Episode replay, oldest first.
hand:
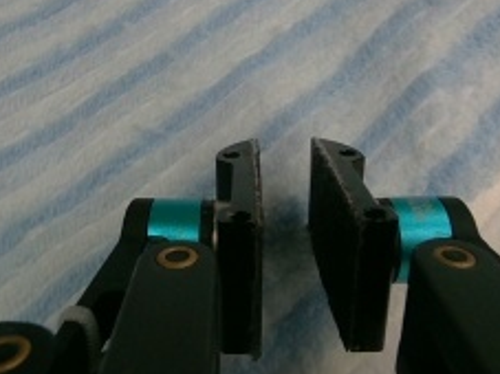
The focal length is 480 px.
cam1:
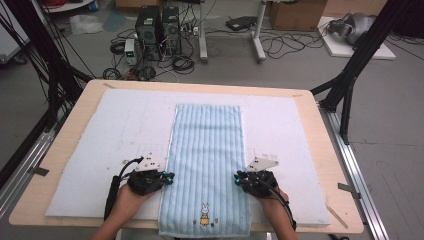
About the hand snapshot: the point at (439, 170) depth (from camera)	11.9 centimeters.
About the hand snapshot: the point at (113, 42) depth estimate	13.3 centimeters.
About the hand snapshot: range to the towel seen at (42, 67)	12.9 centimeters.
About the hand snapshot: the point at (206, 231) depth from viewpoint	7.9 centimeters.
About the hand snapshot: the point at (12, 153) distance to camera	11.8 centimeters.
